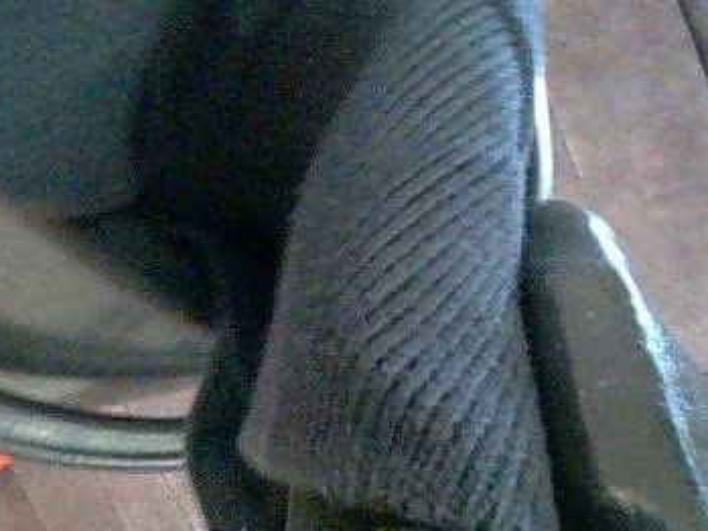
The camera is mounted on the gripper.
(1) How far off is the point at (61,426) from whoever took this picture?
Solution: About 19.2 centimeters from the camera.
(2) What distance is the point at (439,112) from the camera at?
Solution: Estimated at 6.6 centimeters.
(3) What distance separates the ribbed dark cloth at (410,232) from the camera?
Solution: 6.0 centimeters from the camera.
(4) Tell me the distance from the viewpoint to the point at (431,17).
Solution: That's 7.1 centimeters.
